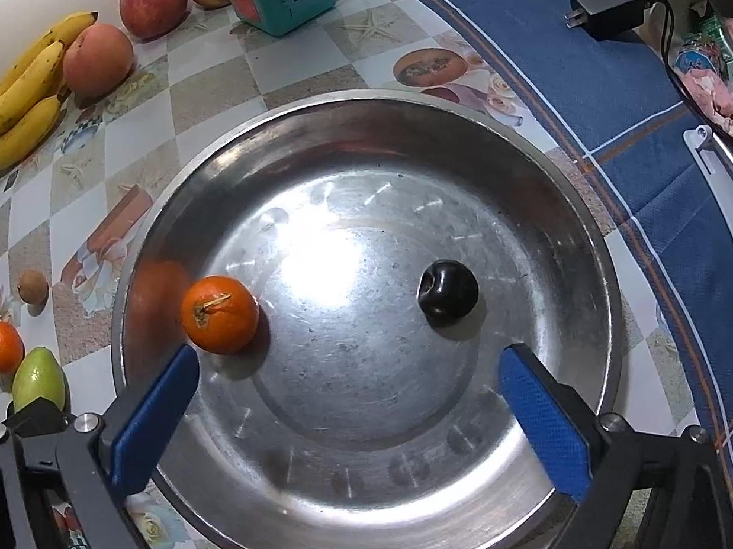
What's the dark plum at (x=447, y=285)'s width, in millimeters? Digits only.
28
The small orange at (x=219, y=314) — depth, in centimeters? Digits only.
14.8
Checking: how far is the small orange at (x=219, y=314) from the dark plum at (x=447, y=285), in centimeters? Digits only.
9.8
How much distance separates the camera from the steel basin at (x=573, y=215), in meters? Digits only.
0.142
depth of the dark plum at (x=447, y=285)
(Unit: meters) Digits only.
0.148
